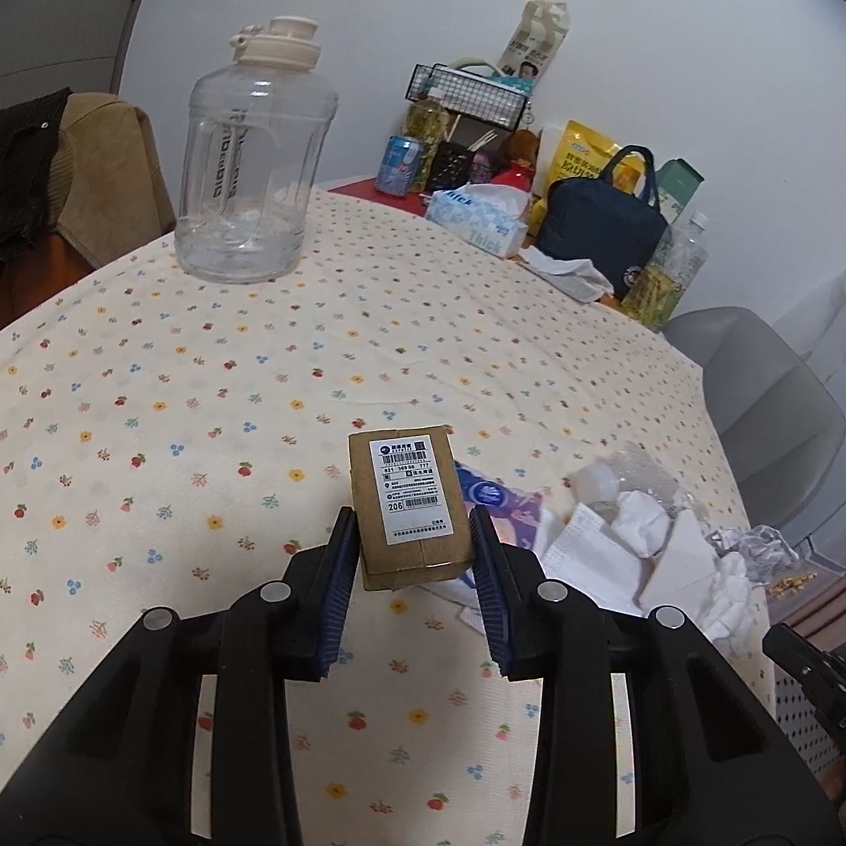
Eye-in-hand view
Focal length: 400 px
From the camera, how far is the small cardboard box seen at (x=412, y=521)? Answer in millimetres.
112 mm.

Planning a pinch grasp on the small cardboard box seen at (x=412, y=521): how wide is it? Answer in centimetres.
3 cm.

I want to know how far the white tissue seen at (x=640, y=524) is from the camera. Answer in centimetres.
19 cm.

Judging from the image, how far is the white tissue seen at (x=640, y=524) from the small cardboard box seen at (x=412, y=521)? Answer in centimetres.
15 cm.

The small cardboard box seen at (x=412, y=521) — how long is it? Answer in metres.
0.05 m.

